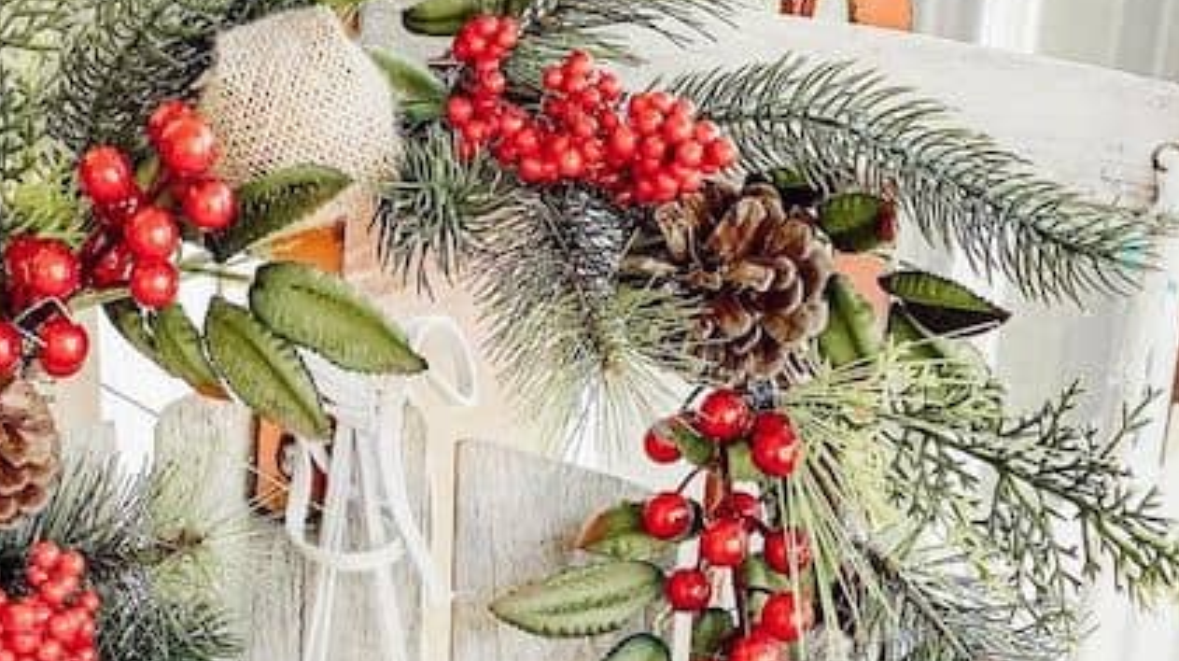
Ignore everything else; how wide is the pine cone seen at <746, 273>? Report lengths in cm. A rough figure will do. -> 6 centimetres
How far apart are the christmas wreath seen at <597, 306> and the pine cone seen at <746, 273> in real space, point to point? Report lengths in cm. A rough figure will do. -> 5 centimetres
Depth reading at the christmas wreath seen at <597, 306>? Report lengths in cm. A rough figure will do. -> 91 centimetres
